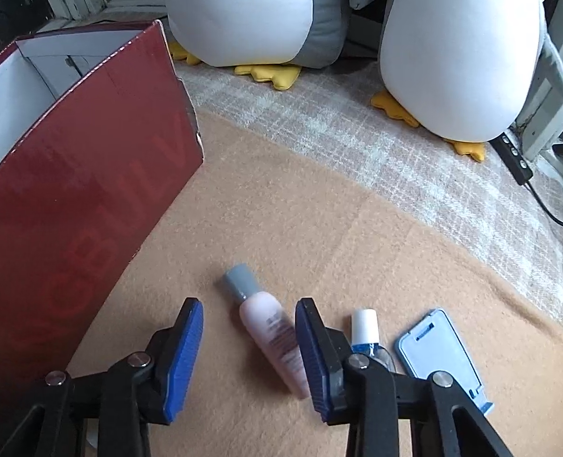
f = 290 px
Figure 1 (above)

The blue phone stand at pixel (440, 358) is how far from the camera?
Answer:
Around 12.9cm.
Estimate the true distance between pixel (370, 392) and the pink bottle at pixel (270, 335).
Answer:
Around 6.6cm.
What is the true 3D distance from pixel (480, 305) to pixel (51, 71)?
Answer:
Around 35.8cm.
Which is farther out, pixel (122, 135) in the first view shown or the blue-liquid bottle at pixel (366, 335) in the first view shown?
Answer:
The blue-liquid bottle at pixel (366, 335) in the first view shown.
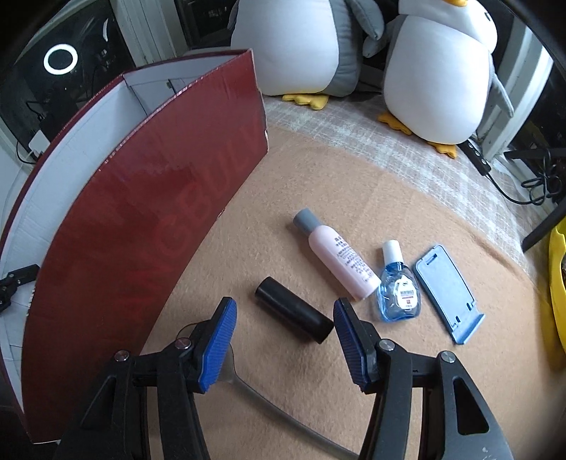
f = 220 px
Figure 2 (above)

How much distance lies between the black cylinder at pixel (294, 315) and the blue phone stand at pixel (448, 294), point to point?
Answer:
Around 11.9cm.
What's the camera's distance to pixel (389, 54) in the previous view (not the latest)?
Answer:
Around 17.0cm.
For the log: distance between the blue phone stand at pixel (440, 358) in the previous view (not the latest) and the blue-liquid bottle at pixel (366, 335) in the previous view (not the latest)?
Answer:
Around 5.2cm.
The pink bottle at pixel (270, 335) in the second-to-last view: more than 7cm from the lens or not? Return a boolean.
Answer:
True
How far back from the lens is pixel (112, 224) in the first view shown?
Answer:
Around 12.4cm.
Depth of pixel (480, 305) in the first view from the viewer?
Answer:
Around 14.5cm.
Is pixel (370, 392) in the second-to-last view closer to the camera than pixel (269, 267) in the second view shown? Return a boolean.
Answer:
True
